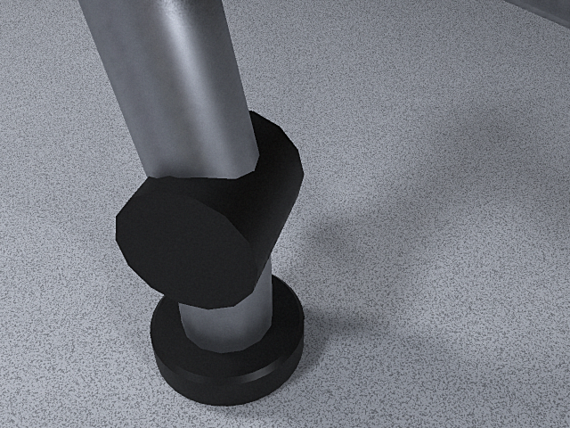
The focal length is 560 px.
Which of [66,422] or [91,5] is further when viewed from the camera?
[66,422]

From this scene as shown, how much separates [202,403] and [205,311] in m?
0.080

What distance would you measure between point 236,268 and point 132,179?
36.8 centimetres

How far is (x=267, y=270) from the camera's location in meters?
0.408

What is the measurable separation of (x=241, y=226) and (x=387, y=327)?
8.86 inches

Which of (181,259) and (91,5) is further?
(181,259)

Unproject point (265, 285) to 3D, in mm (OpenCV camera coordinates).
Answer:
(-14, 53, 414)

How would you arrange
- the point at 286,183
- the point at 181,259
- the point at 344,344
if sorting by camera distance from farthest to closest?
the point at 344,344
the point at 286,183
the point at 181,259

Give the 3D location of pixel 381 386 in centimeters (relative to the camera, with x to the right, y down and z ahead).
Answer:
(7.7, 13.8, 44.7)

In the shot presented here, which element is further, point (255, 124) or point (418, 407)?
point (418, 407)

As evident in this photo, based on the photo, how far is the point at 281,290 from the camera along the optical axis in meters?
0.480

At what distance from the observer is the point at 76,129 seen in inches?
29.82

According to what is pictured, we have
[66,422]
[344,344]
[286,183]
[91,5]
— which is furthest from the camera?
[344,344]

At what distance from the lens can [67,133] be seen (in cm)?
75.0

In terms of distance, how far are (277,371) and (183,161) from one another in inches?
7.45

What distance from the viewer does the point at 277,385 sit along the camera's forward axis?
0.438 meters

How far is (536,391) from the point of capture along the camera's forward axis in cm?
44.3

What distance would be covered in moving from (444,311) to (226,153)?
28.2 centimetres

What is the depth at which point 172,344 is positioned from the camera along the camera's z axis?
43.6 cm

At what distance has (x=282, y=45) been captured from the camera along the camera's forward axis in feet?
3.213

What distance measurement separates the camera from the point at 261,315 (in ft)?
1.391

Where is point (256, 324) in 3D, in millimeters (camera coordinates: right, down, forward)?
(-22, 83, 424)

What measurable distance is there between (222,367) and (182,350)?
36mm
